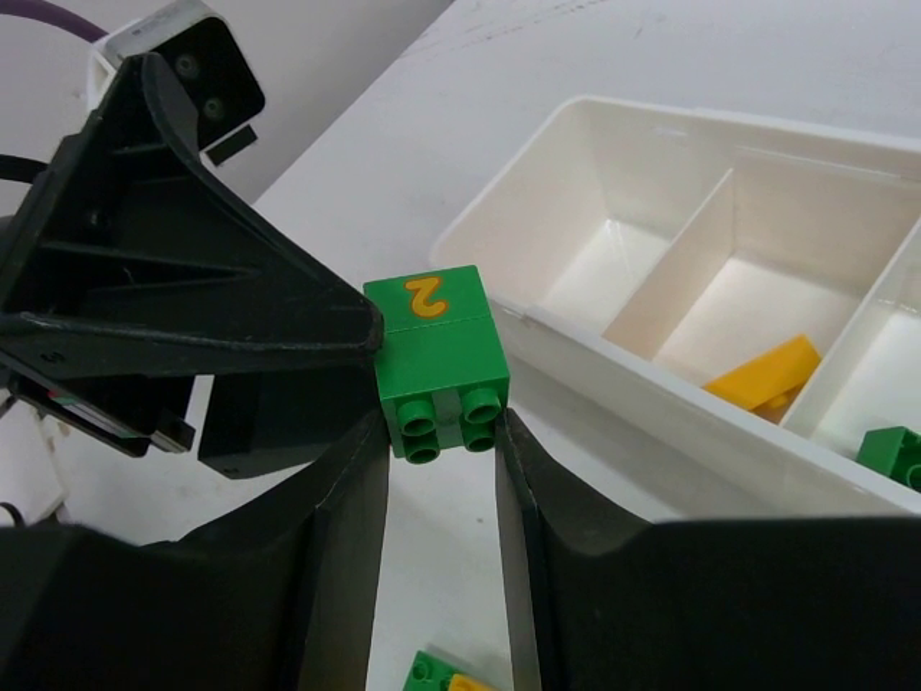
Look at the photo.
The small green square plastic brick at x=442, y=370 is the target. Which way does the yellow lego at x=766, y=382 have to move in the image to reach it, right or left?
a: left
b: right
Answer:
a
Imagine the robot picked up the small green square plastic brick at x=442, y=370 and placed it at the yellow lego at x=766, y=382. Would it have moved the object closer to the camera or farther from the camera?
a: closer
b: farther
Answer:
b
